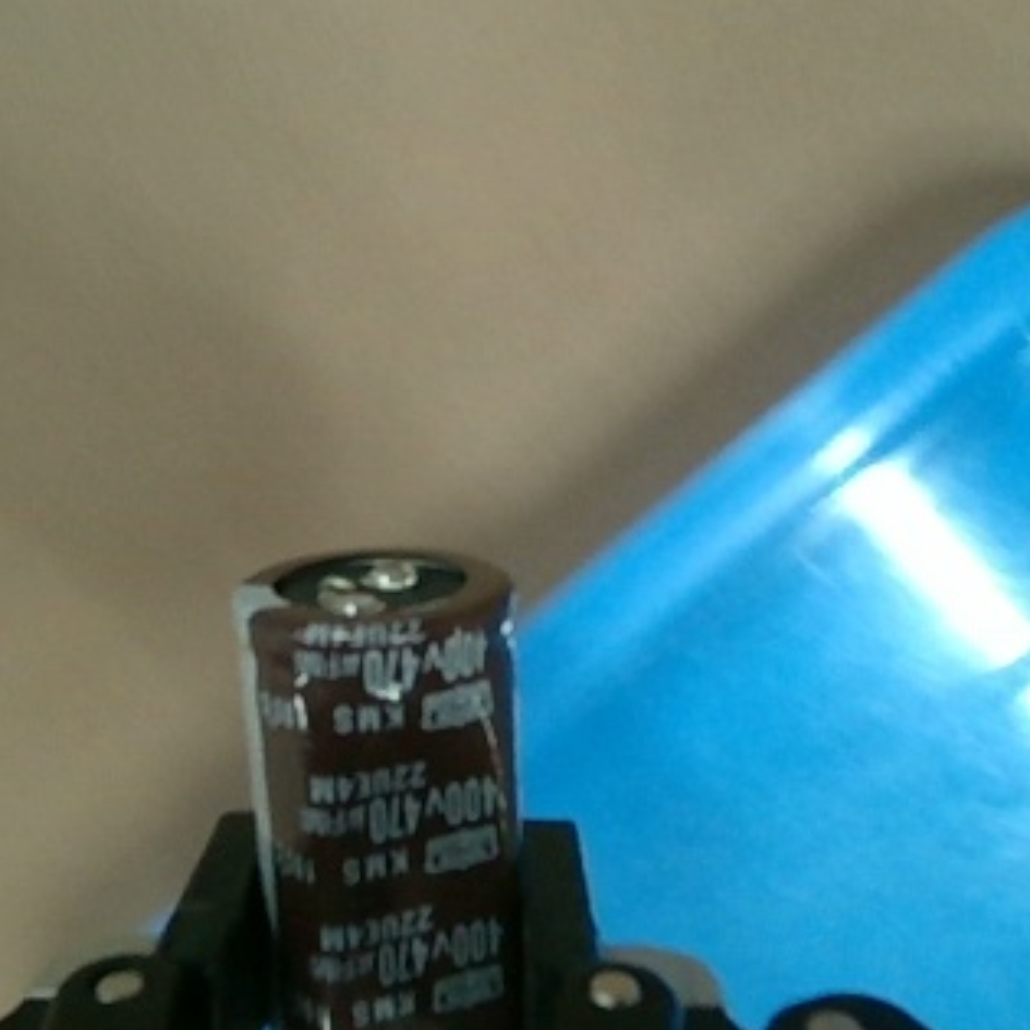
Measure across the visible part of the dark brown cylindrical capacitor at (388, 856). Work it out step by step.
True size ≈ 2.6 cm
Edges: (260, 862), (515, 851)
Apparent size = √((515 − 260)² + (862 − 851)²) = 255 px
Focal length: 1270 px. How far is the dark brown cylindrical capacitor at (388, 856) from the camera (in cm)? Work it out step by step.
Distance = focal length × true size ÷ apparent size = 1270 × 2.6 ÷ 255 = 12.9 cm
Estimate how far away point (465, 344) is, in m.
0.231
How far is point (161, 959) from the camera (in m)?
0.122
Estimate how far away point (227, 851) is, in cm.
15.0
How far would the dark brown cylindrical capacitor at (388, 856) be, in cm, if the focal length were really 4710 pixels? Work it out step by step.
Distance = focal length × true size ÷ apparent size = 4710 × 2.6 ÷ 255 = 48.0 cm
